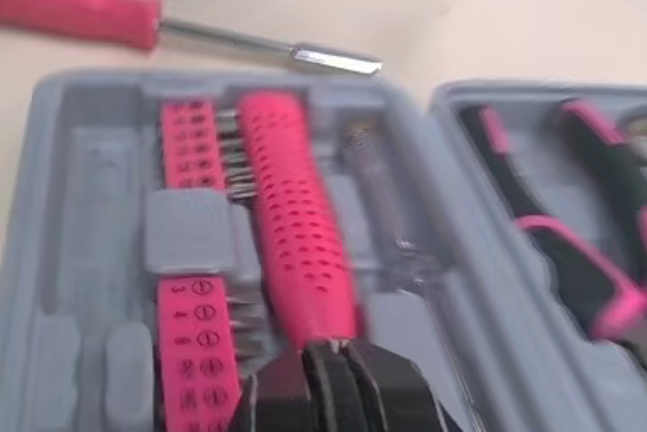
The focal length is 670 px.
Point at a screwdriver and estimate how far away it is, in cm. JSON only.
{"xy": [49, 5], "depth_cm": 26.2}
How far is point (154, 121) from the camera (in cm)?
22.0
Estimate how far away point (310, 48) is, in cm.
27.4
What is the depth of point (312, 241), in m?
0.172
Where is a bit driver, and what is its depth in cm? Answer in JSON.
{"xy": [295, 232], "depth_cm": 17.4}
